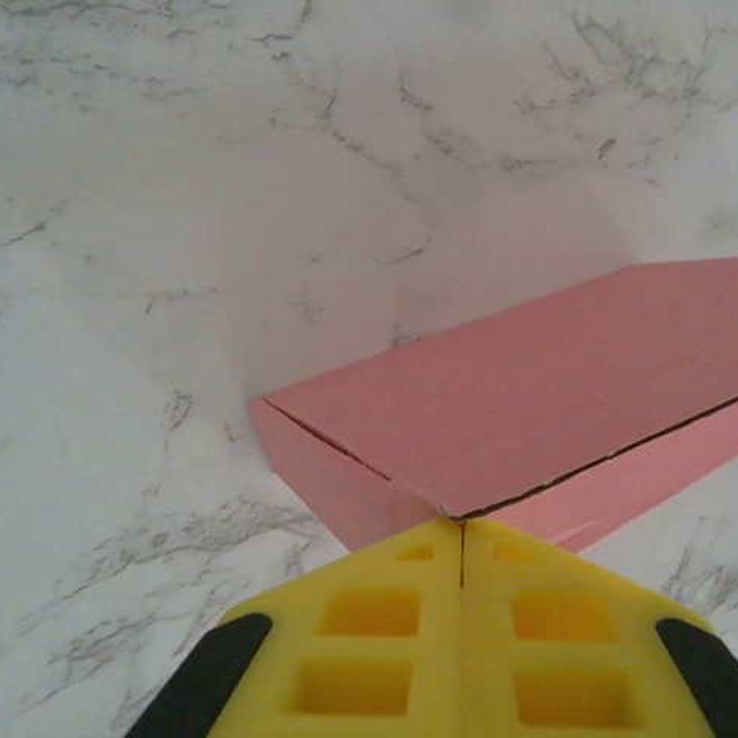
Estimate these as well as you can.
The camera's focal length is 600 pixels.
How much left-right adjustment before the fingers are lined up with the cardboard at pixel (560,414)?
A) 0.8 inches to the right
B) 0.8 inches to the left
A)
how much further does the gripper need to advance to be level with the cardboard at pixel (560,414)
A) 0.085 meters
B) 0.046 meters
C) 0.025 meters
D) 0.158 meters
B)
